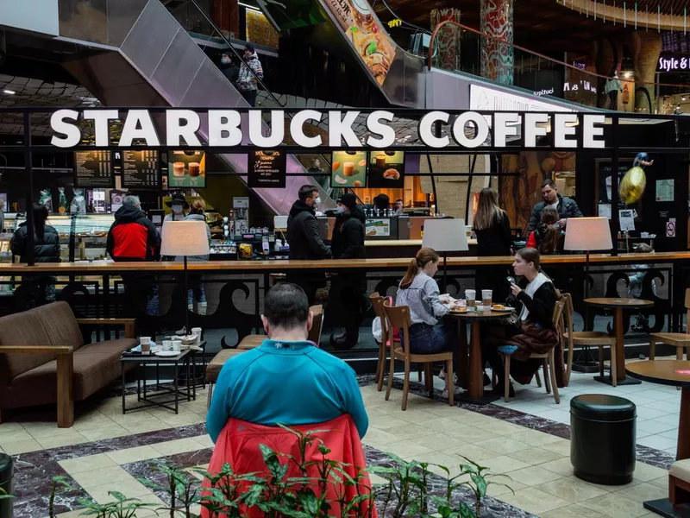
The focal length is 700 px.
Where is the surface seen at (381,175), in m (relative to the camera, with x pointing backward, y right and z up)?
(-9.59, 0.51, 1.15)

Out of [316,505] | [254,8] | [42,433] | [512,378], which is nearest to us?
[316,505]

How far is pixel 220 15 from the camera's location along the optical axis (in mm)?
16312

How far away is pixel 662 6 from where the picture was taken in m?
18.0

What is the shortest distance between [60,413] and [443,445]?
317cm

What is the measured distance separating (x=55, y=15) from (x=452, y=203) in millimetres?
11073

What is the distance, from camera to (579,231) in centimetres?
741

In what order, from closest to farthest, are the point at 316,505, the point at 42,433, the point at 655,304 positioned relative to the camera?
the point at 316,505 < the point at 42,433 < the point at 655,304

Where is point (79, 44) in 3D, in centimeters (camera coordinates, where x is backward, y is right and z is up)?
(-946, -361, 292)

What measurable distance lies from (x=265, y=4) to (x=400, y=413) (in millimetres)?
10972

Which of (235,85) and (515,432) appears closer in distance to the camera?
(515,432)

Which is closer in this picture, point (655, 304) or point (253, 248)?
point (655, 304)

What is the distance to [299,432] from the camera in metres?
2.04

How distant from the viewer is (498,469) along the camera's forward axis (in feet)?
15.4

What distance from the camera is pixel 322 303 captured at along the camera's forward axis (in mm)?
8414

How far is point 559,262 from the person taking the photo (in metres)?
8.48

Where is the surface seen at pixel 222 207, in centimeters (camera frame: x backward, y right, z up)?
(-1329, -233, 98)

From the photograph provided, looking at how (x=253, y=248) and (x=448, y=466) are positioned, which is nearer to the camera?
(x=448, y=466)

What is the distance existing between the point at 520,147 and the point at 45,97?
11.9 m

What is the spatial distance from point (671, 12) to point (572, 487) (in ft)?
58.1

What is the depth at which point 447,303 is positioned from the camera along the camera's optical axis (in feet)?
21.8

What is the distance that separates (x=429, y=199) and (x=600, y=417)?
557 inches

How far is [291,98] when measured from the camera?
54.3 ft
